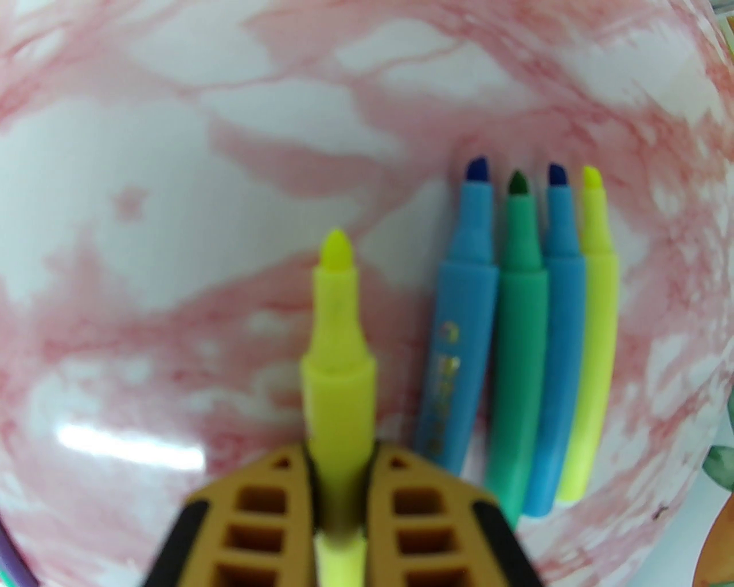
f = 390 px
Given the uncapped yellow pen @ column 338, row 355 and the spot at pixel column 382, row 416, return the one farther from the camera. The spot at pixel column 382, row 416.
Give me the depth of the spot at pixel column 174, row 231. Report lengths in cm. 8.4 centimetres.
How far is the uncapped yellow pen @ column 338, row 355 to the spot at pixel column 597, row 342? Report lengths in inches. 3.1 inches.
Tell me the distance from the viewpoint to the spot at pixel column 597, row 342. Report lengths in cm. 9.3 centimetres.
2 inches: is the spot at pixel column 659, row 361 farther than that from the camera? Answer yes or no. Yes.
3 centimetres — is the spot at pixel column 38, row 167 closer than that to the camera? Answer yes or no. No.
